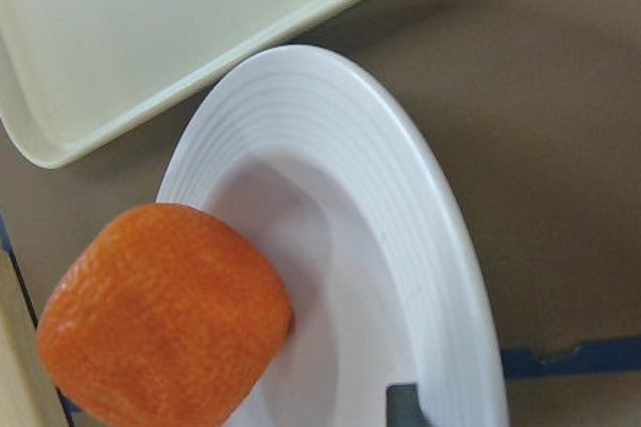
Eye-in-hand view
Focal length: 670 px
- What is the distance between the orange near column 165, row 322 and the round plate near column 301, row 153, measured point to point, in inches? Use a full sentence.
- The vector from the orange near column 165, row 322 to the round plate near column 301, row 153 has a length of 2.6 in.
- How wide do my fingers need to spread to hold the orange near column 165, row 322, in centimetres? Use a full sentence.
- The real-world width of the orange near column 165, row 322 is close to 6.8 cm.
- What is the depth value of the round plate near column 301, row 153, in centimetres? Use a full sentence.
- The camera sees the round plate near column 301, row 153 at a depth of 18.4 cm.
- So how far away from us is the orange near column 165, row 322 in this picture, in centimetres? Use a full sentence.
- Seen from the camera, the orange near column 165, row 322 lies at a depth of 19.9 cm.
